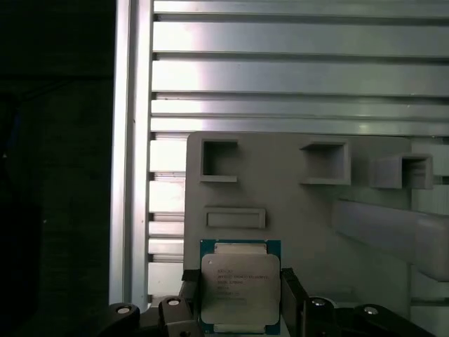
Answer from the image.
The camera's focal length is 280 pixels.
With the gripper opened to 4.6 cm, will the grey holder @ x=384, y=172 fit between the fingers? Yep.
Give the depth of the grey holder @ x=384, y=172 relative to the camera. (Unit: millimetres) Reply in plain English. The grey holder @ x=384, y=172 has a depth from the camera of 246 mm.
